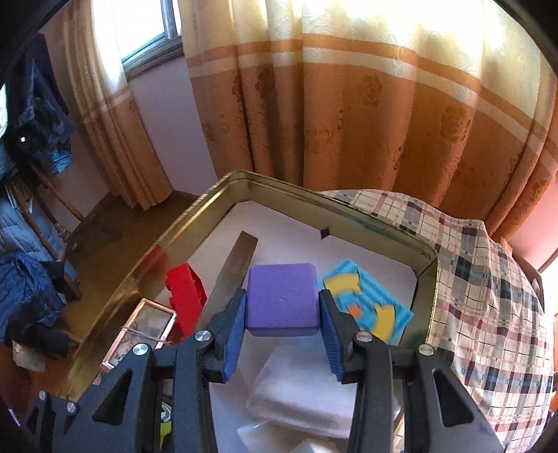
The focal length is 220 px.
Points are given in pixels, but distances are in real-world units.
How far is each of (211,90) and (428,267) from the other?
0.56 meters

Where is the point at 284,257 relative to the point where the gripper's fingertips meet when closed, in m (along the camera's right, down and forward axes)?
(0.002, -0.021, 0.055)

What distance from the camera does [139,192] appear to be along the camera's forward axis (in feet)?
3.32

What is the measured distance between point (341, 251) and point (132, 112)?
1134 millimetres

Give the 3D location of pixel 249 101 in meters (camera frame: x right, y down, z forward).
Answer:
(-0.080, -0.345, 0.450)

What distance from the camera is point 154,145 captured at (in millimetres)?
925

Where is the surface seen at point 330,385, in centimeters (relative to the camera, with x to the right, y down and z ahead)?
(2.3, 6.9, 8.3)

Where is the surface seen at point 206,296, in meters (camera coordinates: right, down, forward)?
(-0.062, 0.046, 0.166)

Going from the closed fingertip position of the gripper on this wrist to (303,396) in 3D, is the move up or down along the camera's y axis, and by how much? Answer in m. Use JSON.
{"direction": "down", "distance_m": 0.037}

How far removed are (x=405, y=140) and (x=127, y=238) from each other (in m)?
1.40

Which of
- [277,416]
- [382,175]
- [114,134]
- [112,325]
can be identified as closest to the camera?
[277,416]

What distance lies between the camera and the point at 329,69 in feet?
1.05

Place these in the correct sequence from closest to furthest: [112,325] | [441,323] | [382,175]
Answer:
[112,325]
[441,323]
[382,175]

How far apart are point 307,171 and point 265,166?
0.15 metres

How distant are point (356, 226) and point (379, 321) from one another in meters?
0.08

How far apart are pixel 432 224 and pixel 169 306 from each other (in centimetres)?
28.8

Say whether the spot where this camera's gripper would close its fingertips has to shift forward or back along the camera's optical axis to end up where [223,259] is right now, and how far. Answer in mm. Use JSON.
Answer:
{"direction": "forward", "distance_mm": 56}

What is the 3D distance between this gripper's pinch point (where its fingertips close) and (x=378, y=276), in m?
0.09

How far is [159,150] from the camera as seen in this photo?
937 millimetres

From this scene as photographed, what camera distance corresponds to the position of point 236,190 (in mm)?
204

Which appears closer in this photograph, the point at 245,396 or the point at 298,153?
the point at 245,396

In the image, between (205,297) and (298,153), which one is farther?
(298,153)

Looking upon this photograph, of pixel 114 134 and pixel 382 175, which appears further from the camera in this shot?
pixel 114 134

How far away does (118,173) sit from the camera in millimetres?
927

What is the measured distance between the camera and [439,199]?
1.333ft

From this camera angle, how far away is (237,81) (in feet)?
1.33

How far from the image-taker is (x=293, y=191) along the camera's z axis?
18.5 centimetres
